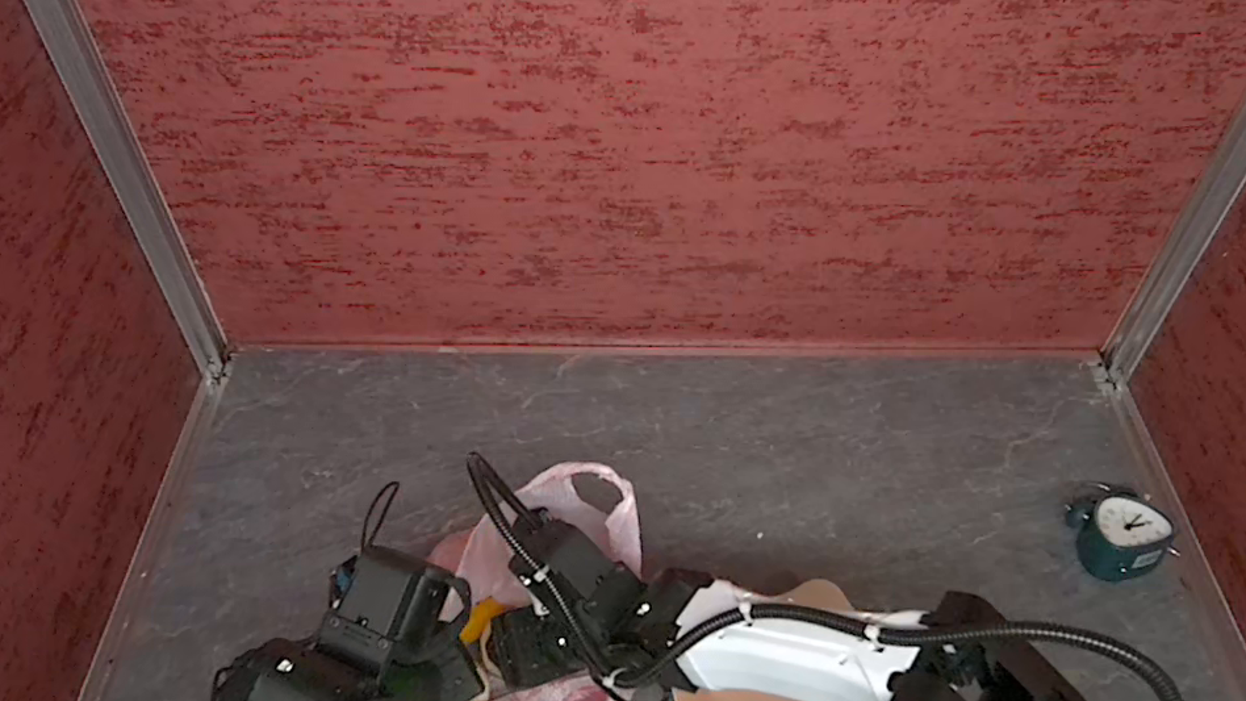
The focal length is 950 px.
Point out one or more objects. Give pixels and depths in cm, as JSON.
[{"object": "small teal alarm clock", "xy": [1123, 534], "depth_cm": 101.7}]
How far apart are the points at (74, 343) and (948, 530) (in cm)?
95.4
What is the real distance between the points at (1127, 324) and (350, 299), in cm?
100.0
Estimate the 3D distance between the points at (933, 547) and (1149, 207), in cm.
47.5
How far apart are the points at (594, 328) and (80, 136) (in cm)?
61.1
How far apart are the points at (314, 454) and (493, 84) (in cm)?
47.2
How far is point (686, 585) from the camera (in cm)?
68.7
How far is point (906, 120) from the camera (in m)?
1.004
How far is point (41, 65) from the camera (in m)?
0.919
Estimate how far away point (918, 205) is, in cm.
109.4
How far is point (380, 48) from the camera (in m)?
0.945
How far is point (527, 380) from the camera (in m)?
1.213
